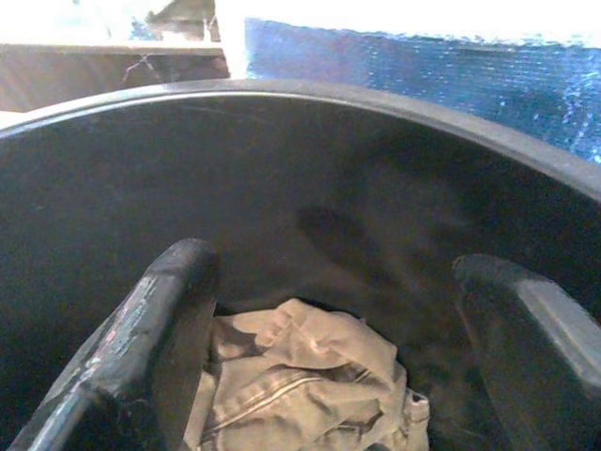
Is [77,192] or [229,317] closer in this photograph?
[77,192]

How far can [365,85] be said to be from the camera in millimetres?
254

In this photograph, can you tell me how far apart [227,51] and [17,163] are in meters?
0.177

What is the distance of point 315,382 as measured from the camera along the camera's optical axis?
0.209 metres

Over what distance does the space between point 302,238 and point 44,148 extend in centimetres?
12.5

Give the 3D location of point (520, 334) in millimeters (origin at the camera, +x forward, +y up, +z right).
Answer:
(72, -20, 41)

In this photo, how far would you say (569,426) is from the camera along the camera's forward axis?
0.059 meters

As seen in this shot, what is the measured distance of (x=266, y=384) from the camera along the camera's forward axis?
215mm

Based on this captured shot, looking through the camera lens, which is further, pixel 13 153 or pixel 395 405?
pixel 395 405

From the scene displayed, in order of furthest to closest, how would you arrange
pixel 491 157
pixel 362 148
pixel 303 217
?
pixel 303 217 > pixel 362 148 > pixel 491 157

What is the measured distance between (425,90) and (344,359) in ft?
0.557

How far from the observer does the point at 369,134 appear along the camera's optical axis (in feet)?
0.466

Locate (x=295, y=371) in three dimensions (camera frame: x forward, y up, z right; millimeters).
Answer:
(216, -82, -5)

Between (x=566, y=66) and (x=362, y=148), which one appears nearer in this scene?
(x=362, y=148)

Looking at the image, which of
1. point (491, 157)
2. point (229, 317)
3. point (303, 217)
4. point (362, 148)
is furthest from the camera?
point (229, 317)

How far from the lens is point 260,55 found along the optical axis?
0.279 m

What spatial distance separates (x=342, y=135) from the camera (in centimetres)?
14.8

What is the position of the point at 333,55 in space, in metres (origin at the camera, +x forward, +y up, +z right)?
(0.252, 0.113, 0.019)

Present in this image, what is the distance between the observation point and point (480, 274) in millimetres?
87

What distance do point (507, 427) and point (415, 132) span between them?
90mm

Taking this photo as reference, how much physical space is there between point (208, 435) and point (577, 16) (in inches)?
10.94

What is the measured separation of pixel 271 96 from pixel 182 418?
11.4 centimetres

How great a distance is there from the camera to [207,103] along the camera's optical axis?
153 millimetres
